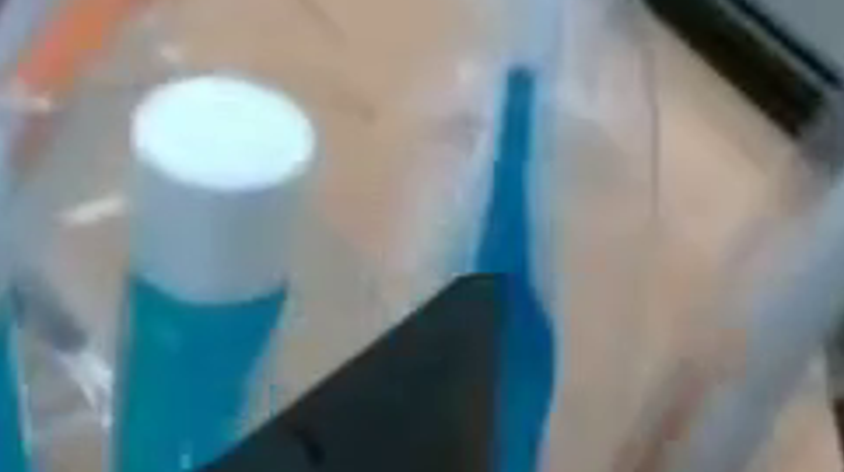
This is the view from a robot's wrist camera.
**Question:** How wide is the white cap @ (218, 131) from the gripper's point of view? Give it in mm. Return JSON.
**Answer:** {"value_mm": 21}

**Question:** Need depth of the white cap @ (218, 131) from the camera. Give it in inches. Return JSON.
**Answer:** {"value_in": 5.5}

